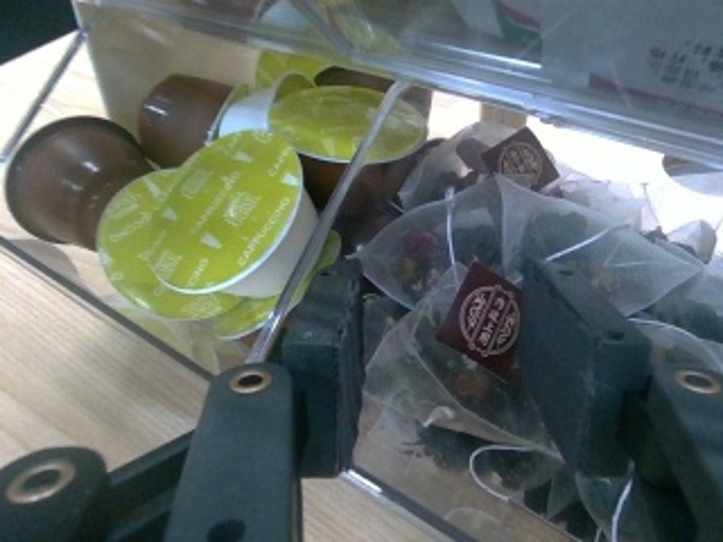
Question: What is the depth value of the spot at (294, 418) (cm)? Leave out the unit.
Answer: 6.5

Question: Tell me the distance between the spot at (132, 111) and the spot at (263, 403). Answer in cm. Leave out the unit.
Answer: 18.1

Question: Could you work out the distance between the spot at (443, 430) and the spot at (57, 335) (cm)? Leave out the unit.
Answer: 19.8

